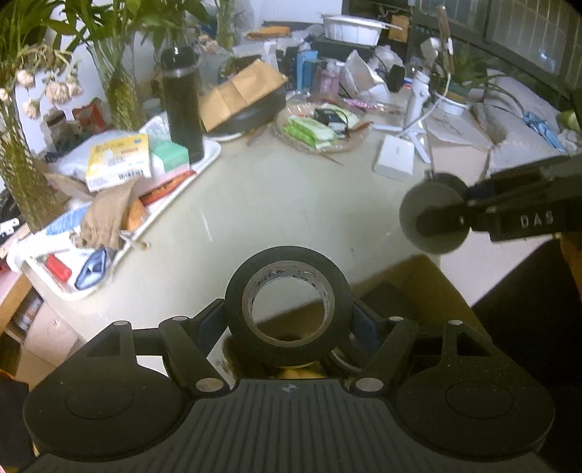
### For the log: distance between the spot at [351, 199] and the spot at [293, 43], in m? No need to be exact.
That's roughly 0.59 metres.

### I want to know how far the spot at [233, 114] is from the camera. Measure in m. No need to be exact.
Roughly 0.52 metres.

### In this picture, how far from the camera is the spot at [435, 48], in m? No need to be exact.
Close to 0.42 metres.

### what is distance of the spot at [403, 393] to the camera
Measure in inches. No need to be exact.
About 2 inches from the camera.

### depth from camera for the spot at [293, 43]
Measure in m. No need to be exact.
I'd say 0.67 metres.

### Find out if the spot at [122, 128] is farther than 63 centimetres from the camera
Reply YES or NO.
NO

